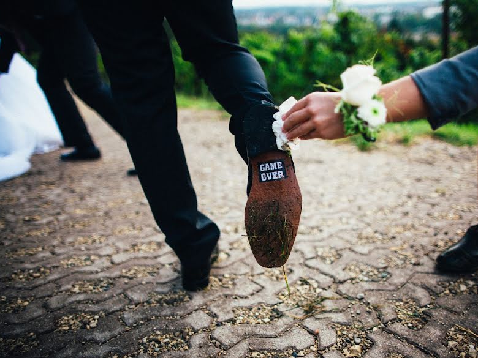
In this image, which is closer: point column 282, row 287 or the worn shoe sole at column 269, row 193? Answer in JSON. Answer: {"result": "worn shoe sole at column 269, row 193"}
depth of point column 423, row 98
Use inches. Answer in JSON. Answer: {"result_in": 24.1}
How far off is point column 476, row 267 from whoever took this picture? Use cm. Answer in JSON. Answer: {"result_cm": 97.5}
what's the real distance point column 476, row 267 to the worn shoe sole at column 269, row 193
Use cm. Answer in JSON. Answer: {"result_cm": 57.1}
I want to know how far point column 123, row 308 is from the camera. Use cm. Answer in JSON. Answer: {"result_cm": 90.6}
